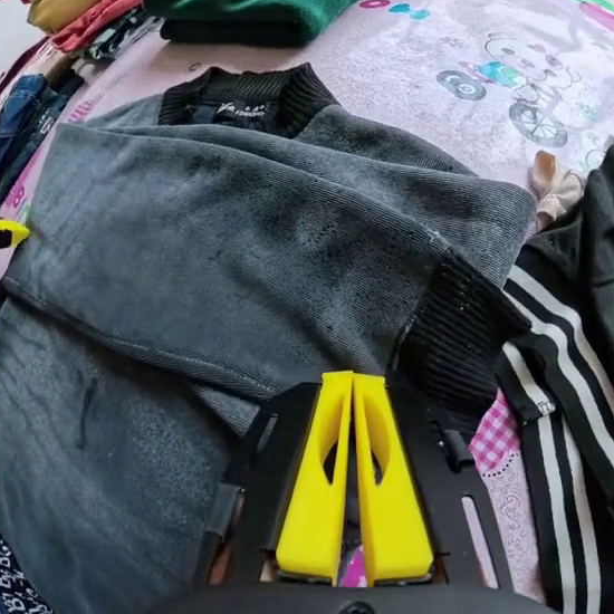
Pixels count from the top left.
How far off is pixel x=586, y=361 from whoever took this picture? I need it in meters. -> Roughly 0.183 meters.
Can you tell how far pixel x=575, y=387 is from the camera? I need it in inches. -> Roughly 7.1 inches.
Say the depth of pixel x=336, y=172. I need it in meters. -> Roughly 0.252 meters.
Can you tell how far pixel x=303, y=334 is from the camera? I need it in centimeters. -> Roughly 22.4 centimeters.
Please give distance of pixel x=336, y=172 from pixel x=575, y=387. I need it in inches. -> Roughly 10.2 inches.
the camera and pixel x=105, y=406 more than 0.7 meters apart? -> No.
